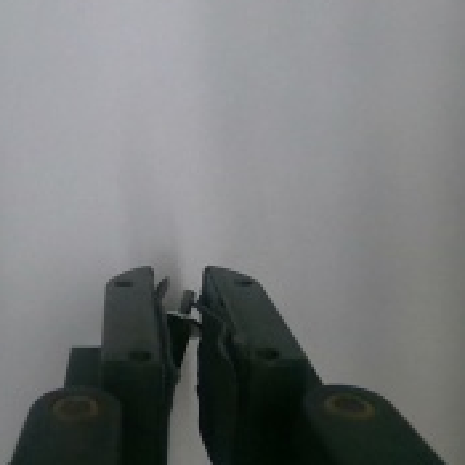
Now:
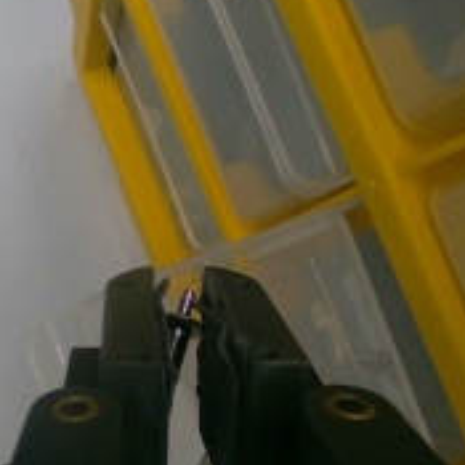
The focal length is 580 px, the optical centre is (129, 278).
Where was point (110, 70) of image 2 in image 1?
out of view
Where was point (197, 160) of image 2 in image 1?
out of view
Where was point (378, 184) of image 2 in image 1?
out of view
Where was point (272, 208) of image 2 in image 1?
out of view
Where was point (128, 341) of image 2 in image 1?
on the gripper
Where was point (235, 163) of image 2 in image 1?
out of view
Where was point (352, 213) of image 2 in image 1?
out of view
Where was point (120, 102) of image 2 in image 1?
out of view
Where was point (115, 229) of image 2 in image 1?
out of view
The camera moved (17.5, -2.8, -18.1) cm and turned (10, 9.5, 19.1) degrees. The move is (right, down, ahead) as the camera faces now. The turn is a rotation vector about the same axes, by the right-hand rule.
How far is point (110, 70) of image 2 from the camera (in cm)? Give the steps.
Match in image 1: out of view, so can't triangulate
Depth ≈ 30.8 cm
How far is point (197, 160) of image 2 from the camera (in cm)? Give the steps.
Match in image 1: out of view, so can't triangulate
Depth ≈ 21.6 cm
